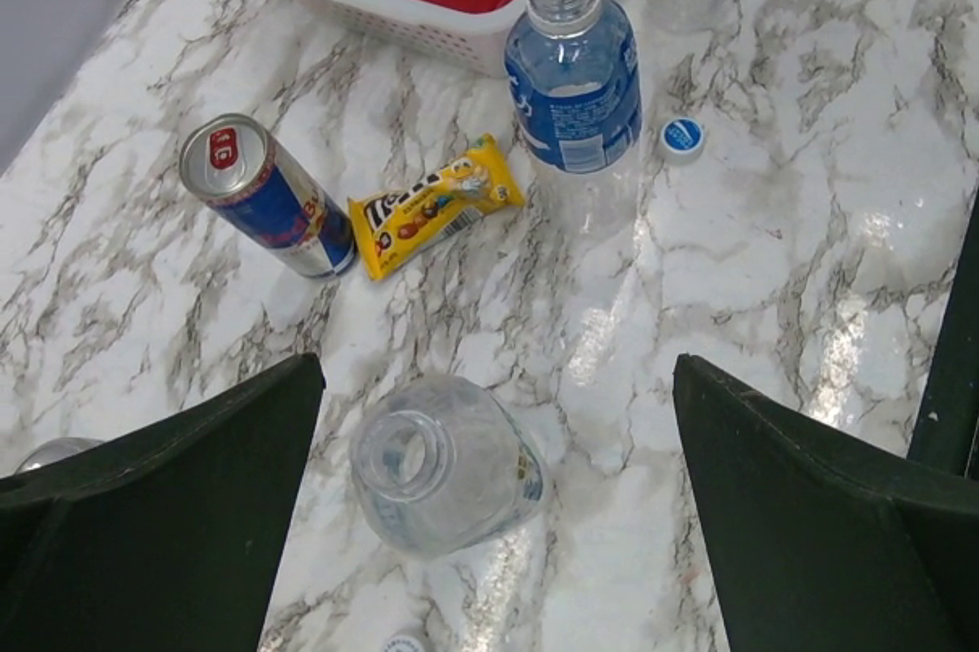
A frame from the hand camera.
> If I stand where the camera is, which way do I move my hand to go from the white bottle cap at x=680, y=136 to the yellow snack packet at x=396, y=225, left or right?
left
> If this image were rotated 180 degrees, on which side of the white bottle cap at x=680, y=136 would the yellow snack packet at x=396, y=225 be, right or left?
right
